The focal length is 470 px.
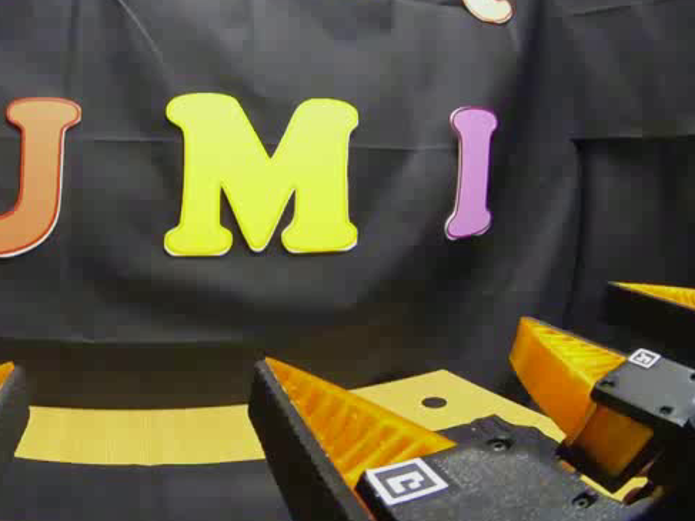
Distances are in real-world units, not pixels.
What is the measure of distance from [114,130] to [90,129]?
0.04 meters

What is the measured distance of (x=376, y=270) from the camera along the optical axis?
3.052 ft

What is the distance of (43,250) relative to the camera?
64.2 cm

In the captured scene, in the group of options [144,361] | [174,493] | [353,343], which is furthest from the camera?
[353,343]

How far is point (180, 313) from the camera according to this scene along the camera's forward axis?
2.539 ft

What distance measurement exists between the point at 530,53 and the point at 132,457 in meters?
1.31

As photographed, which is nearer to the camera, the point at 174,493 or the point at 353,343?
the point at 174,493

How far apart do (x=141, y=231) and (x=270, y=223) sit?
230 millimetres

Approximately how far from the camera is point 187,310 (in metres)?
0.78

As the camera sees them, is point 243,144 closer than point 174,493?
No

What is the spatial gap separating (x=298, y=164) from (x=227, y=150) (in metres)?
0.14

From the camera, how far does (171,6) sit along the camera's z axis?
2.203 ft

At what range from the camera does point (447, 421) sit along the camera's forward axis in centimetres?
81.7

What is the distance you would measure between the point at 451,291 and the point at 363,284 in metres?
0.25

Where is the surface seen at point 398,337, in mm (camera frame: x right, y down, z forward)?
(122, 189, 1002)

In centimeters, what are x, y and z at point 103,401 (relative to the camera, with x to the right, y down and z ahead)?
(-43.2, 32.9, 75.6)

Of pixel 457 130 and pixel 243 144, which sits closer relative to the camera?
pixel 243 144

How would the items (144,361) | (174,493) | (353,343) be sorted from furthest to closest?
1. (353,343)
2. (144,361)
3. (174,493)

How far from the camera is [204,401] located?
85.4 cm

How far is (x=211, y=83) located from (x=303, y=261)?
16.10 inches

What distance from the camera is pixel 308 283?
2.843 feet

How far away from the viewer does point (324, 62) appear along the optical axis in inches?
32.72

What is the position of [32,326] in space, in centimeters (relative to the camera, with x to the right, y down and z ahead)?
(-52.5, 15.3, 64.9)
